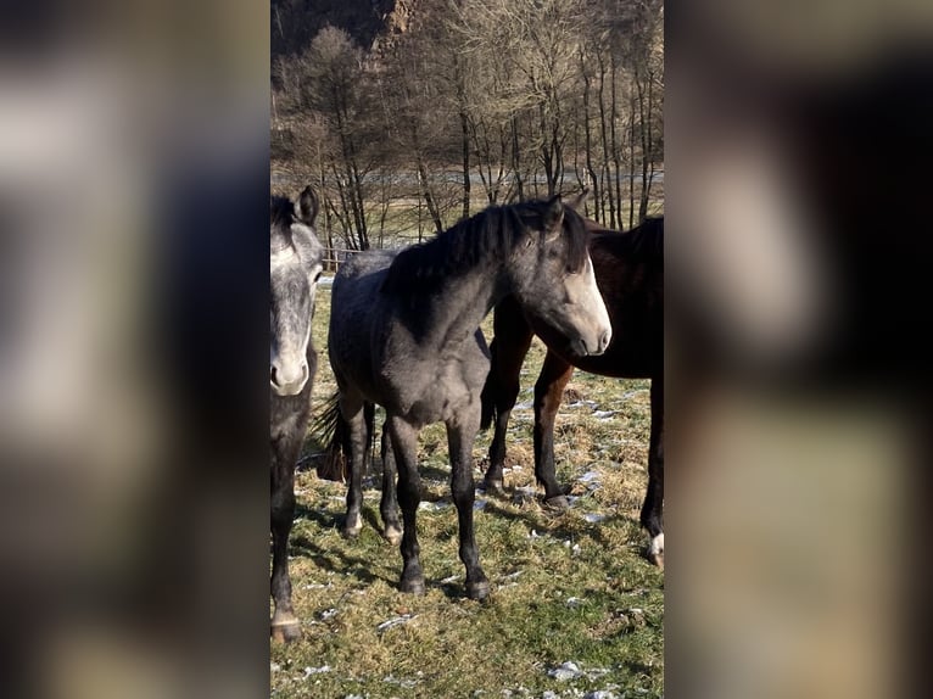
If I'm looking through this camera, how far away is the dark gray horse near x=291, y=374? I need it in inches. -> 112.6 in
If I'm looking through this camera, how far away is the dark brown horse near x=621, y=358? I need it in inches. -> 179.3 in
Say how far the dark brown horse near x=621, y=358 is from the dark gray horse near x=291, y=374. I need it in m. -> 2.097 m
